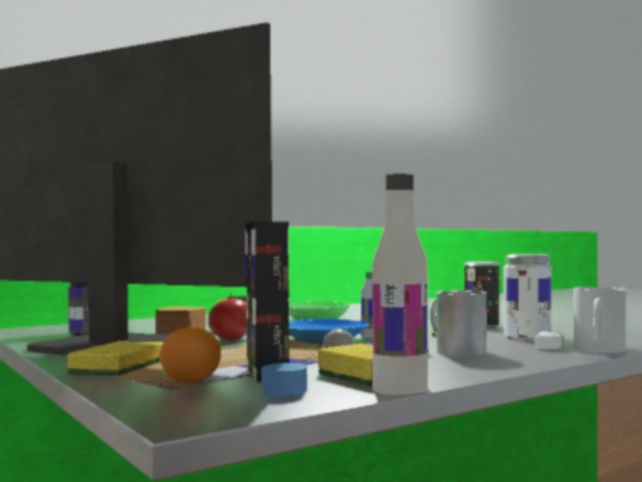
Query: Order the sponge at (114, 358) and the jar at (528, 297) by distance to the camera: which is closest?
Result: The sponge.
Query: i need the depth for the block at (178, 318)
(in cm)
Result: 119 centimetres.
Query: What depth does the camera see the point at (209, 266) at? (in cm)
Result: 99 centimetres.
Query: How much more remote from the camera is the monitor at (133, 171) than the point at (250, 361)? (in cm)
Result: 24 centimetres.
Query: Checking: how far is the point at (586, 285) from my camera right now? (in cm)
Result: 231 centimetres.
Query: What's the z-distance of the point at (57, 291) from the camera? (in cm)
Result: 143 centimetres.
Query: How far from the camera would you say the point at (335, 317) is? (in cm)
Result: 138 centimetres.
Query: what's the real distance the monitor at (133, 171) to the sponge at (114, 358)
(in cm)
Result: 33 centimetres.
